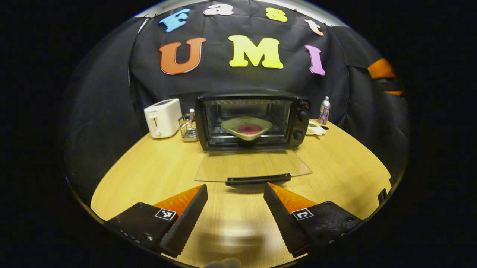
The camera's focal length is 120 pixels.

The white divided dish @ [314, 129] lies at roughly 464 millimeters from the camera.
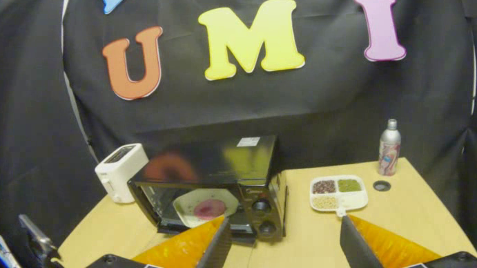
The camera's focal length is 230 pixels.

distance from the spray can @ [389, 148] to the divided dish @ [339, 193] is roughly 215 millimeters
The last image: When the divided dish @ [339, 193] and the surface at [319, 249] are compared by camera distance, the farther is the divided dish @ [339, 193].
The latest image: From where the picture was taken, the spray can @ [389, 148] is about 538 millimeters away.
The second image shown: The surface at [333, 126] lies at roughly 762 millimeters from the camera.
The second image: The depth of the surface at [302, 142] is 817 millimeters.
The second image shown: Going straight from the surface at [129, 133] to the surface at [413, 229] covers 1190 millimeters.
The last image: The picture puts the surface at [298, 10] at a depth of 635 millimeters.
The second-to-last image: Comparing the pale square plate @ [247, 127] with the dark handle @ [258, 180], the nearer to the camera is the dark handle.
